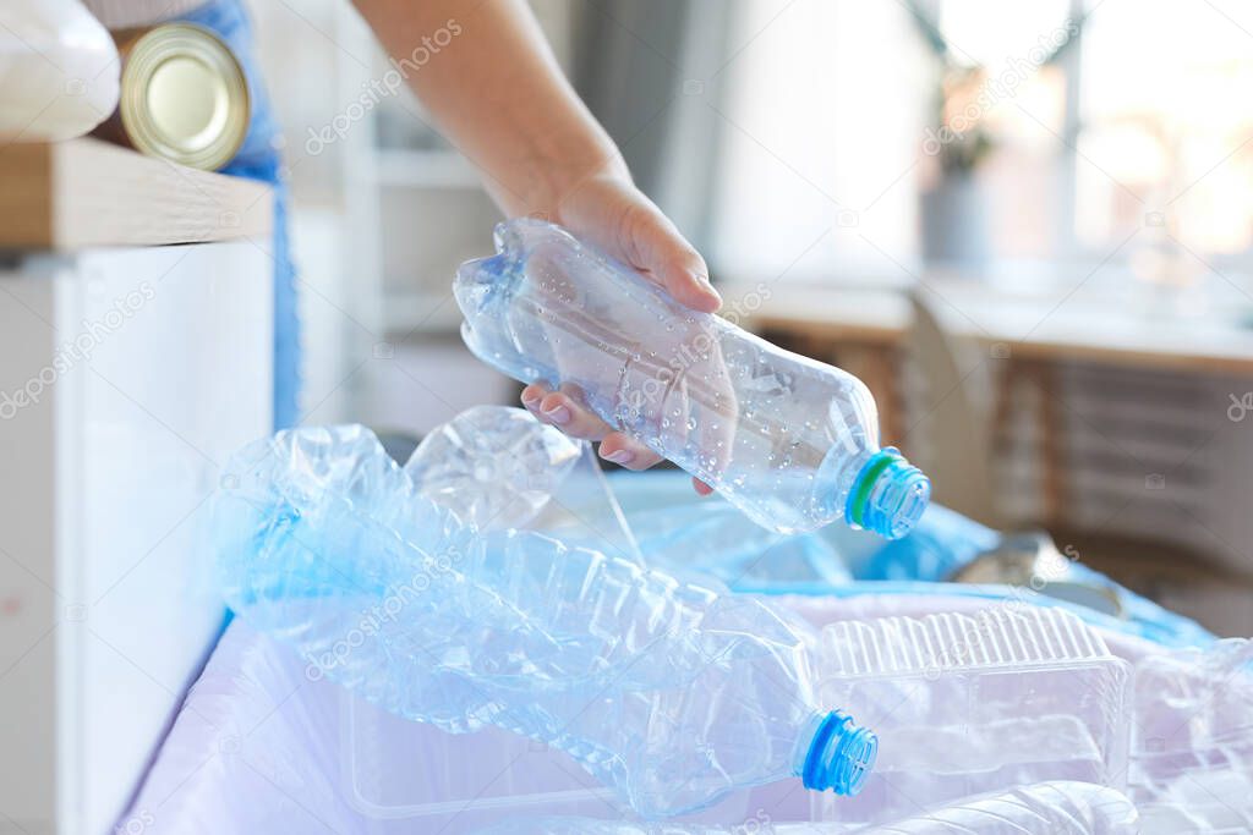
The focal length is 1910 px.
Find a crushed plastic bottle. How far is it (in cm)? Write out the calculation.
Location: (520, 631)
Opposite edges: (214, 511), (871, 767)
Apparent size = √((871 − 214)² + (767 − 511)²) = 705 px
Physical size ≈ 29.0 cm
Depth = focal length × physical size / apparent size = 1910 × 29.0 / 705 = 78.6 cm
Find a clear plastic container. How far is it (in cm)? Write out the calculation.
Location: (975, 703)
Opposite edges: (820, 698), (1128, 701)
Apparent size = √((1128 − 820)² + (701 − 698)²) = 308 px
Physical size ≈ 12.8 cm
Depth = focal length × physical size / apparent size = 1910 × 12.8 / 308 = 79.4 cm
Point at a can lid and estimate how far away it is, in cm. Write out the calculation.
Location: (185, 97)
Opposite edges: (156, 27), (214, 169)
Apparent size = √((214 − 156)² + (169 − 27)²) = 153 px
Physical size ≈ 6.5 cm
Depth = focal length × physical size / apparent size = 1910 × 6.5 / 153 = 81.1 cm
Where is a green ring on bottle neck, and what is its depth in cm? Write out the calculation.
Location: (869, 483)
Opposite edges: (848, 520), (888, 448)
Apparent size = √((888 − 848)² + (520 − 448)²) = 82 px
Physical size ≈ 3.0 cm
Depth = focal length × physical size / apparent size = 1910 × 3.0 / 82 = 69.9 cm
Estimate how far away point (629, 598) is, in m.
0.801
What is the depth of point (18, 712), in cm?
57.9
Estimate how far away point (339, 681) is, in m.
0.793
